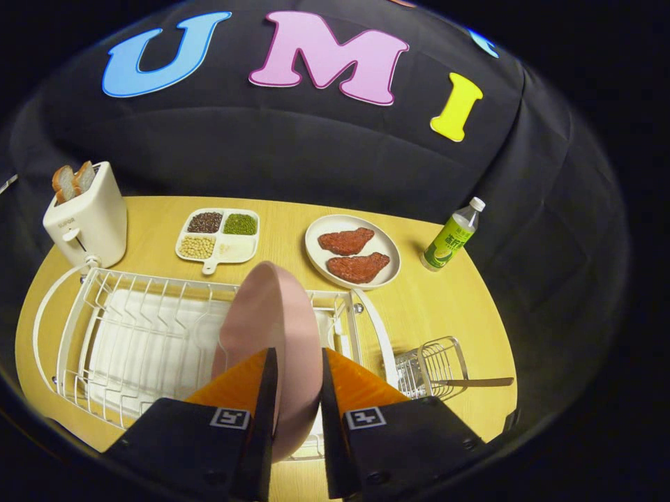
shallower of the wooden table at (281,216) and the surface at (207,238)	The surface at (207,238).
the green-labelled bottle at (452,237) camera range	44.2 cm.
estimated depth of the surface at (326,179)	60.0 cm.
